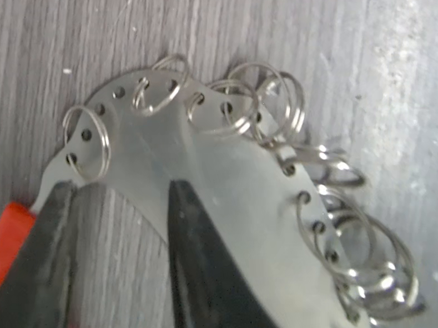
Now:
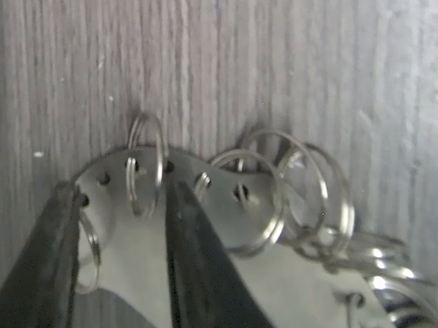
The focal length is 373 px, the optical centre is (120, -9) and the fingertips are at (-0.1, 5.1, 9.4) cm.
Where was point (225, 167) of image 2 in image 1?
[217, 90]
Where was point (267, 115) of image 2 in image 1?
[253, 51]
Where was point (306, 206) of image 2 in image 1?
[276, 125]
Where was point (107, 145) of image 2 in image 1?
[126, 66]
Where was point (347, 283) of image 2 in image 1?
[299, 184]
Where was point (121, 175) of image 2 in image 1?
[133, 90]
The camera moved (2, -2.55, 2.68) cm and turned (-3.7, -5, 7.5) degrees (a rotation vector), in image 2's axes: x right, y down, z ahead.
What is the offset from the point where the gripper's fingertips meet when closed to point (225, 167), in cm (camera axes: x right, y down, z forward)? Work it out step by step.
Match in image 1: (217, 90)
Lens distortion: small
Corrected for the turn = (217, 90) rotated by (3.7, 5, -7.5) degrees = (262, 51)
Shift in y = 51 - 167 = -116 px
Pixels from centre = 51 - (-9) = 60 px
Depth = (focal length * move down - pixels from centre * move ahead) / shift = (373 * (-2.55) - 60 * 2.68) / (-116) = (-951.15 - 160.8) / (-116) = -1111.95 / (-116) = 9.6 cm
Right of the camera ≈ 2.7 cm
Down from the camera ≈ 4.2 cm
From the fingertips = (right, down, depth) - fingertips = (2.7, 4.2, 9.6) - (-0.1, 5.1, 9.4) = (2.8, -0.9, 0.2) cm
If I closed now, would that point be between the fingertips? maybe
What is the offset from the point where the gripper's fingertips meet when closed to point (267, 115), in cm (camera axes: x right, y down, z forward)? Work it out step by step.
Match in image 1: (253, 51)
Lens distortion: small
Corrected for the turn = (253, 51) rotated by (3.7, 5, -7.5) degrees = (295, 8)
Shift in y = 8 - 115 = -107 px
Pixels from centre = 8 - (-9) = 17 px
Depth = (focal length * move down - pixels from centre * move ahead) / shift = (373 * (-2.55) - 17 * 2.68) / (-107) = (-951.15 - 45.56) / (-107) = -996.71 / (-107) = 9.3 cm
Right of the camera ≈ 3.7 cm
Down from the camera ≈ 2.9 cm
From the fingertips = (right, down, depth) - fingertips = (3.7, 2.9, 9.3) - (-0.1, 5.1, 9.4) = (3.8, -2.2, -0.1) cm
If I closed now, would that point be between the fingertips? no
